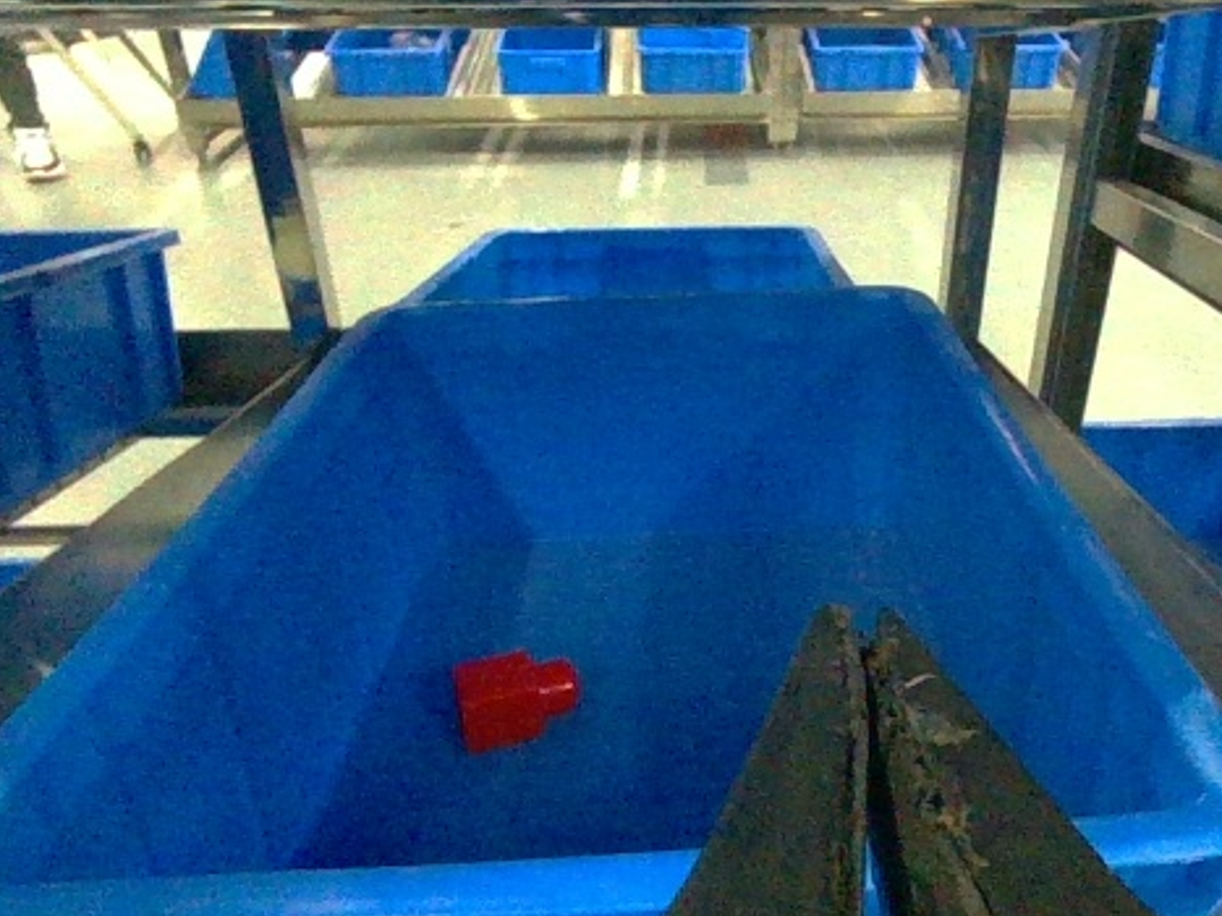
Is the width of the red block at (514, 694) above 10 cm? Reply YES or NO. NO.
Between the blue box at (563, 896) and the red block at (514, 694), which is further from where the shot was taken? The red block.
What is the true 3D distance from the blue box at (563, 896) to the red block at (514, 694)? 29.1 cm.
